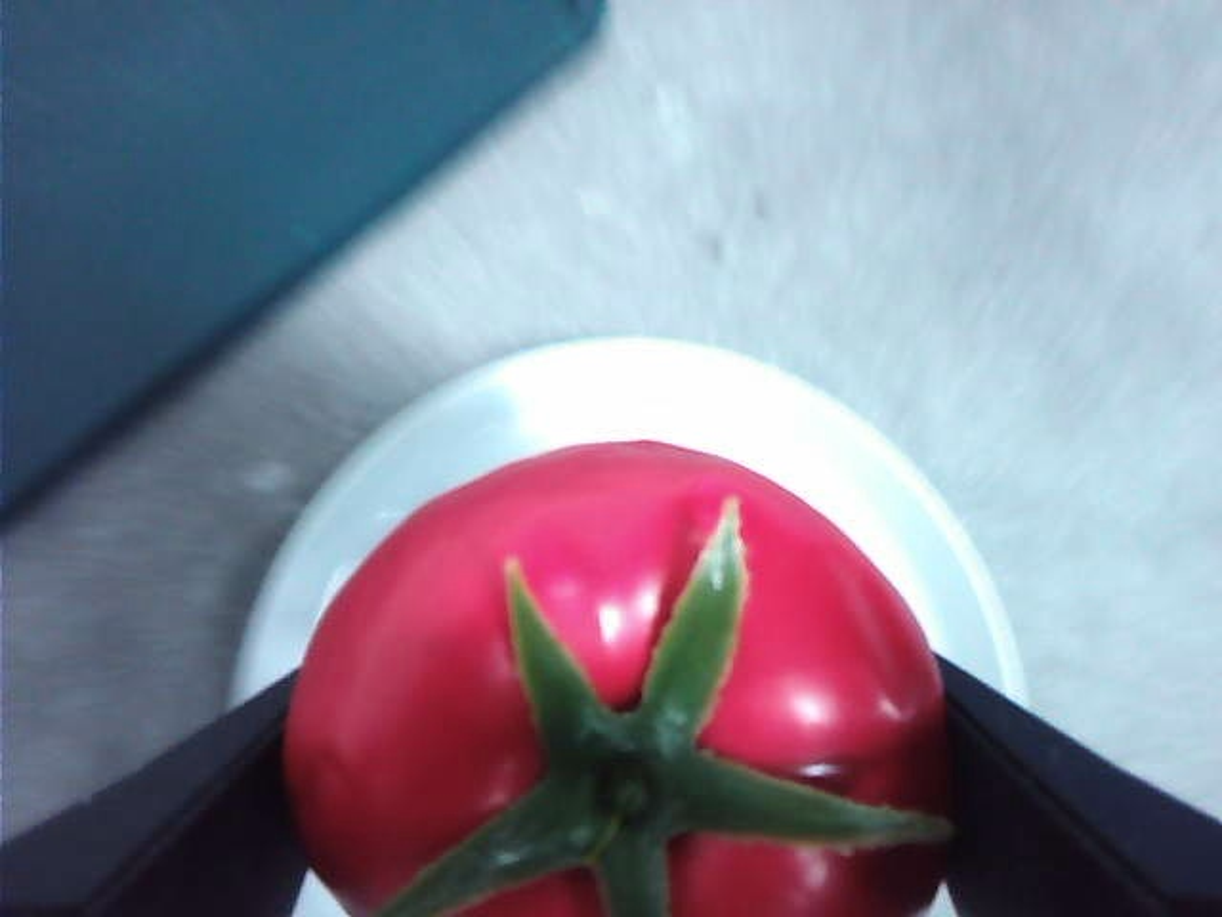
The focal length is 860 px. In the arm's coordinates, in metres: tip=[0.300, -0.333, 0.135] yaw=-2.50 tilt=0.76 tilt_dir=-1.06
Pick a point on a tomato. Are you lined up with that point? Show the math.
Tomato: at (619, 688)
Where the gripper would land if it went straight down: (632, 667)
Error right in the picture ~ -0.005 m
Error up in the picture ~ -0.007 m
Picture right, in the arm's axes = (cos(yaw), sin(yaw)) = (cos(-2.50), sin(-2.50)) = (-0.801, -0.598)
Picture up, in the arm's axes = (-sin(yaw), cos(yaw)) = (0.598, -0.801)
Move = error right * picture right + error up * picture up = -0.005 * (-0.801, -0.598) + (-0.007) * (0.598, -0.801) = (0.000, 0.009) m
New position = tip + move = (0.300, -0.333) + (0.000, 0.009) = (0.300, -0.324) m
Distance to move = sqrt(0.000**2 + 0.009**2) = 0.009 m
Lined up (within 0.02 m)? 0.009 < 0.02, so yes
